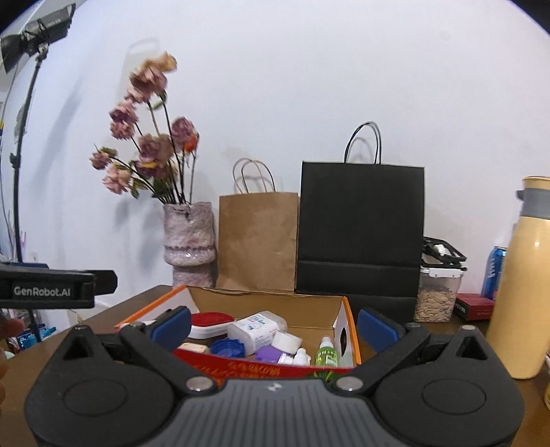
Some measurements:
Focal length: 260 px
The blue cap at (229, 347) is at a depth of 36 cm.
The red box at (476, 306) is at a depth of 43 cm.
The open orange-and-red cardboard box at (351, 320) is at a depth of 36 cm.
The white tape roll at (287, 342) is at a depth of 37 cm.
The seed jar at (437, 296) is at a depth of 46 cm.
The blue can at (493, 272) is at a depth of 47 cm.
